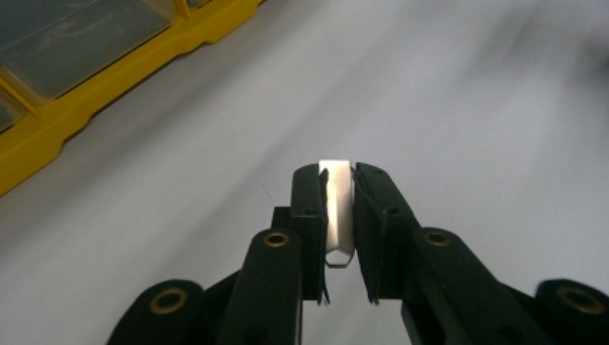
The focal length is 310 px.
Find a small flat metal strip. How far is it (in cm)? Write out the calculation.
Position in the image: (338, 209)
Endpoints: (335, 160), (343, 266)
Apparent size = √((343 - 335)² + (266 - 160)²) = 106 px
Physical size ≈ 3.2 cm
Depth = focal length × physical size / apparent size = 310 × 3.2 / 106 = 9.4 cm
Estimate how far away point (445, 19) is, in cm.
29.2
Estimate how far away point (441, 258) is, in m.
0.064
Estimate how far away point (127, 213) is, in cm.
18.8
